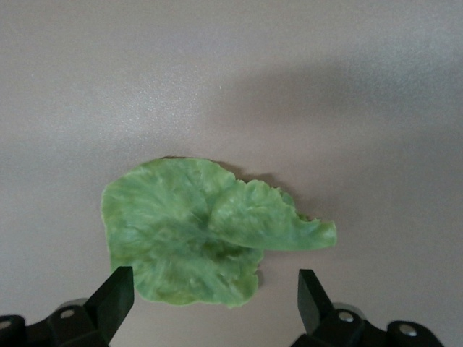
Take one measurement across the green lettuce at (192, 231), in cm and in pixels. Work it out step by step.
True span ≈ 14.2 cm
Edges: (105, 228), (335, 237)
Span in the image = √((335 - 105)² + (237 - 228)²) = 230 px
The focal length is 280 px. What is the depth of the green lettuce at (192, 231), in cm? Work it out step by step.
Depth = focal length · true span / span in the image = 280 · 14.2 / 230 = 17.3 cm
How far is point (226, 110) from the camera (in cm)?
16.8
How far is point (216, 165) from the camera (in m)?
0.165
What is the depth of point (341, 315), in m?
0.105
